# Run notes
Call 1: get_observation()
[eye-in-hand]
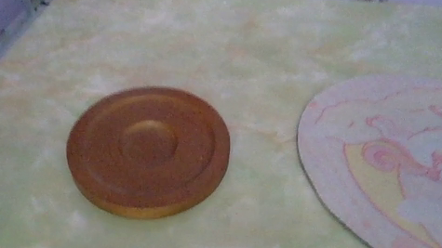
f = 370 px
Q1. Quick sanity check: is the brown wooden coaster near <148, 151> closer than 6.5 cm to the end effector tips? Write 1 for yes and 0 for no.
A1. 0

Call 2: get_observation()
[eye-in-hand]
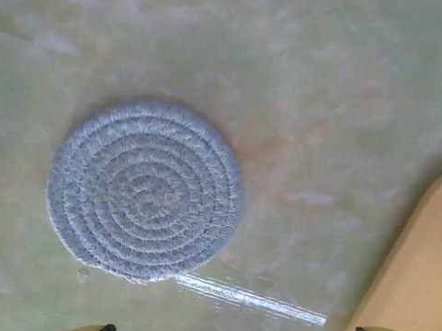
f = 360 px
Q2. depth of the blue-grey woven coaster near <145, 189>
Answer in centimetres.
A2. I'd estimate 20.5 cm.

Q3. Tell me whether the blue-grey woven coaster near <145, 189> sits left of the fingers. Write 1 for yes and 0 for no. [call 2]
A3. 1

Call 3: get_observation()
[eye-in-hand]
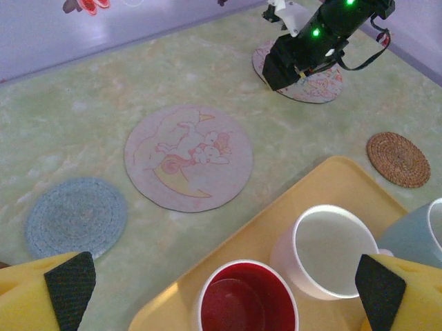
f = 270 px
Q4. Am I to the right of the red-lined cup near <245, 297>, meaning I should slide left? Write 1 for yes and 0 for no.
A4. 0

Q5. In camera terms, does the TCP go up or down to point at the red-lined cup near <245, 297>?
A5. Go down.

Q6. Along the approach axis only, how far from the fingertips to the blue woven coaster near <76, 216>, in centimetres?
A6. About 17.0 cm, forward only.

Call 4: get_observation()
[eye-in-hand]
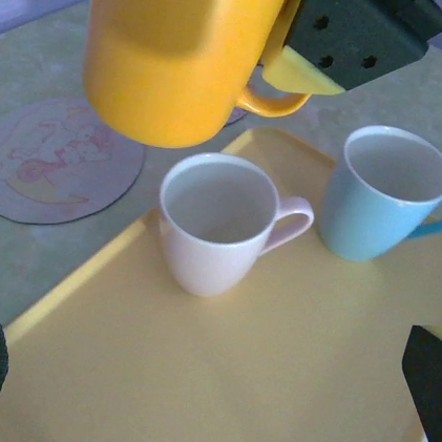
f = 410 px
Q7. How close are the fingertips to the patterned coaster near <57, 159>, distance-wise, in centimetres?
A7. Around 36.8 cm, I'd say.

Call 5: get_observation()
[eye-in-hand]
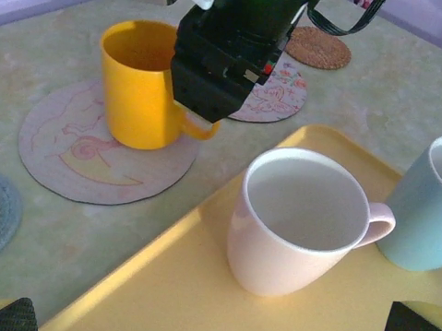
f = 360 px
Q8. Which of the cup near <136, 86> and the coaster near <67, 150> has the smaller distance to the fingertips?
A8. The cup.

